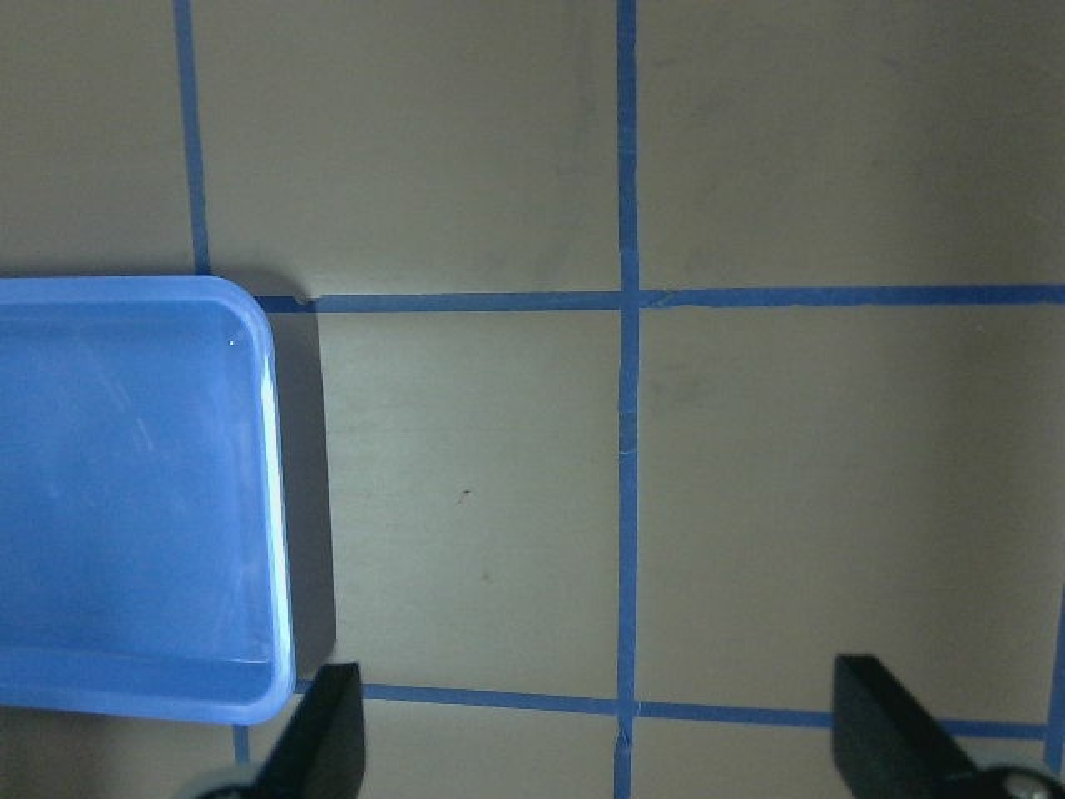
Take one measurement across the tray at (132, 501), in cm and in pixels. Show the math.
True size ≈ 26.4 cm
Edge pixels: (148, 277), (148, 718)
Size in pixels = 718 − 277 = 441 px
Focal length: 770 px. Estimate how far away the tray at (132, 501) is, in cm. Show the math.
Depth = focal length × true size ÷ size in pixels = 770 × 26.4 ÷ 441 = 46.1 cm
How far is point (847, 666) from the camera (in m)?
0.140
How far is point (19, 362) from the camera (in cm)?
46.7
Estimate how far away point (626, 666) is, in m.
0.455
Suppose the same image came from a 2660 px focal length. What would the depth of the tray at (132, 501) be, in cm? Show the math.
Depth = focal length × true size ÷ size in pixels = 2660 × 26.4 ÷ 441 = 159.2 cm
